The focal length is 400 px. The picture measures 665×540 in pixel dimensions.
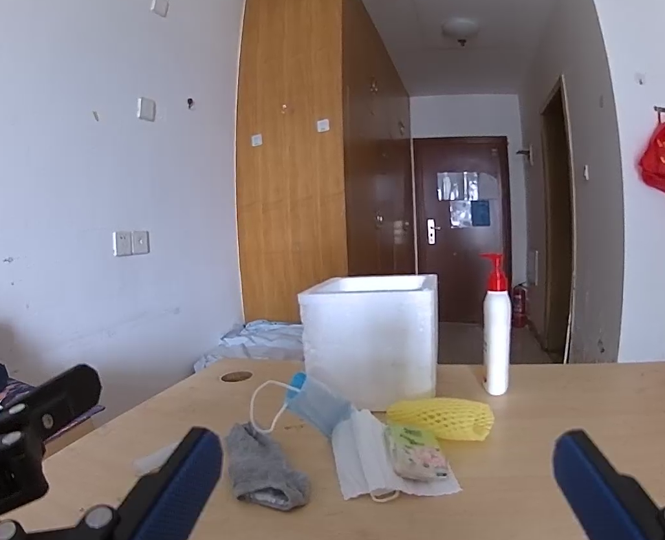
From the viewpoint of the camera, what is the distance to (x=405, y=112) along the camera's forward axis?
369.8 centimetres

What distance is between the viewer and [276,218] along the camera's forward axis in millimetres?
1944

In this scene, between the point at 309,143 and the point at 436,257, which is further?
the point at 436,257

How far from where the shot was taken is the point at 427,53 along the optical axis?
2.939 m

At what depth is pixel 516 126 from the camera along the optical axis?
12.137 feet

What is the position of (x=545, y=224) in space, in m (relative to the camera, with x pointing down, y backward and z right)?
(-0.411, -2.865, 1.693)

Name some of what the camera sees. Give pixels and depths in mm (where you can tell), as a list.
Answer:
- yellow foam net (445, 419)
- small tissue pack (417, 453): 337 mm
- blue face mask (316, 405): 397 mm

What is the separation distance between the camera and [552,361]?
2593mm

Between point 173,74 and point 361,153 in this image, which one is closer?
point 173,74

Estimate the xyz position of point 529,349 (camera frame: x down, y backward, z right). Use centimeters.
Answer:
(63.1, -290.9, 160.3)

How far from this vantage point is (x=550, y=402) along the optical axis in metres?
0.452

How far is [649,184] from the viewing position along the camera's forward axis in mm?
1255

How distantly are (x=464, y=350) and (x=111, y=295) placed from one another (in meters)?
2.695

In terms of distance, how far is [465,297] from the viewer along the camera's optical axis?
401.0cm

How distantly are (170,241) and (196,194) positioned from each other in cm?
27.3

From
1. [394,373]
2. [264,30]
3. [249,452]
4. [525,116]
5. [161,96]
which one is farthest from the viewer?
[525,116]

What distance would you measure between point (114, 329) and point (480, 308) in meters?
3.596

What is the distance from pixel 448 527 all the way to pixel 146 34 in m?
1.778
